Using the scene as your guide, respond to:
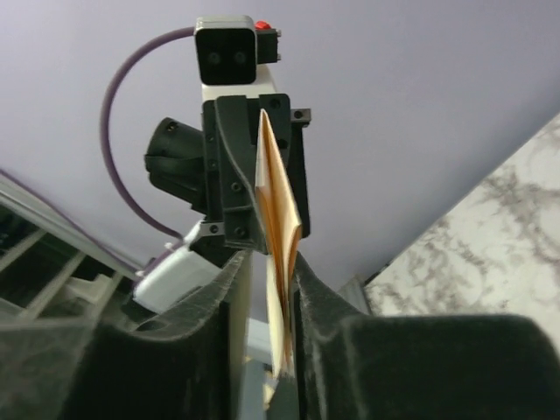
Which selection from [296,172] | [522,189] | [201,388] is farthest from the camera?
[522,189]

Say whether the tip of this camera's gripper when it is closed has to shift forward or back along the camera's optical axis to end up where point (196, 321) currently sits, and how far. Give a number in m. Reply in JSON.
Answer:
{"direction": "back", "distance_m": 0.075}

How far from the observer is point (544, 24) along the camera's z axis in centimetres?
60.9

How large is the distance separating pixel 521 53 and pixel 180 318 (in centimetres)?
79.0

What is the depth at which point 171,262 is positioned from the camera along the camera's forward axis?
1.428 feet

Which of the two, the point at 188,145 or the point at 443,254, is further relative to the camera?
the point at 443,254

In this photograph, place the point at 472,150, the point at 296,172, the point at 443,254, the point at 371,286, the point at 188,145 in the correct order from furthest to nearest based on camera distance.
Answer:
the point at 371,286 > the point at 472,150 > the point at 443,254 > the point at 188,145 > the point at 296,172

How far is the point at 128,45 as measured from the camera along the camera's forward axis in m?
0.618

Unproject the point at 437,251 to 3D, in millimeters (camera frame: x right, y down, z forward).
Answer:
(309, 78, 683)

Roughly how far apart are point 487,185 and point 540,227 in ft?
0.525

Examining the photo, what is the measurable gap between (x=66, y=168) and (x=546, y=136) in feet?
3.111

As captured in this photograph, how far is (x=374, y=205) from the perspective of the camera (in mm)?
766

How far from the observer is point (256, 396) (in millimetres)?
890

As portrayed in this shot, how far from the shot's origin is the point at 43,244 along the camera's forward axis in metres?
2.479

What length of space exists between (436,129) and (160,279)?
1.929ft

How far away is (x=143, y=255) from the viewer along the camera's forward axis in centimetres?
81.8

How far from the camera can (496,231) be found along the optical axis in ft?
1.945

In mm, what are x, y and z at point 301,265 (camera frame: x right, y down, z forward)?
(7, 19, 123)

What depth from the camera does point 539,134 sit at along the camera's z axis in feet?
2.096

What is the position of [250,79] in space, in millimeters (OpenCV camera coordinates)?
(-24, -101, 258)

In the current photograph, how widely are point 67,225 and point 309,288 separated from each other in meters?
0.795

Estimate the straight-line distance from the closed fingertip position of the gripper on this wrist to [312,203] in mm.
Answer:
621

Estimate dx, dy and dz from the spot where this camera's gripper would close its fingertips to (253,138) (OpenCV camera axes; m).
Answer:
(-0.013, -0.067, 0.074)

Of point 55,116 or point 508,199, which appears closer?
point 508,199

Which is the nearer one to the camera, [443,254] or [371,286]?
[443,254]

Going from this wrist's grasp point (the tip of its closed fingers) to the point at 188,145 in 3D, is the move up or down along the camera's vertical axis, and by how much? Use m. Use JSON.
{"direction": "up", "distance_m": 0.079}

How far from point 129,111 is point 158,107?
5.9 centimetres
